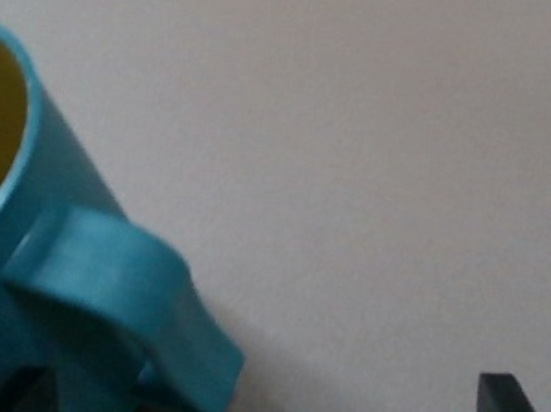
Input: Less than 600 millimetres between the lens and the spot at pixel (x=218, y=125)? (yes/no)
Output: Yes.
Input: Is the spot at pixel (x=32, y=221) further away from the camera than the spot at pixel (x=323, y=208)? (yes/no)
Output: No.
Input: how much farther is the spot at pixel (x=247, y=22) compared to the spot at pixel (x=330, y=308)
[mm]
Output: 70
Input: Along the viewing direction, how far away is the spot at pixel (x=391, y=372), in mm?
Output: 196
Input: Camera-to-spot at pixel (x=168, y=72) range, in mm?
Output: 273
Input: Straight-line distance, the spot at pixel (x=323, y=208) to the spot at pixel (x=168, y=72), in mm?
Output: 89
